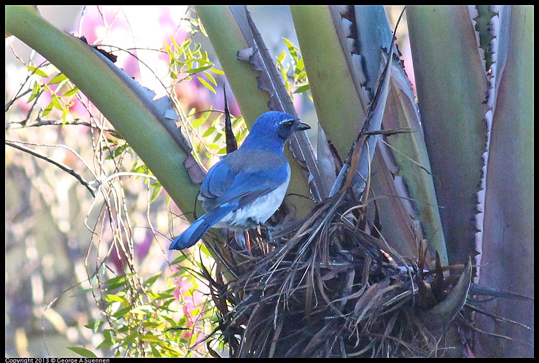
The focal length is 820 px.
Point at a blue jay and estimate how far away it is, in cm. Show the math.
Location: (245, 181)
Edge pixels: (182, 248), (293, 117)
Apparent size = sqrt((293 - 182)^2 + (248 - 117)^2) = 172 px
Physical size: about 23.5 cm
Distance from the camera = focal length * physical size / apparent size = 820 * 23.5 / 172 = 112.0 cm
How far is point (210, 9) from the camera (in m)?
1.101
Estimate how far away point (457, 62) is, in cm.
104.8
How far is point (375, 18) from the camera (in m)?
1.059
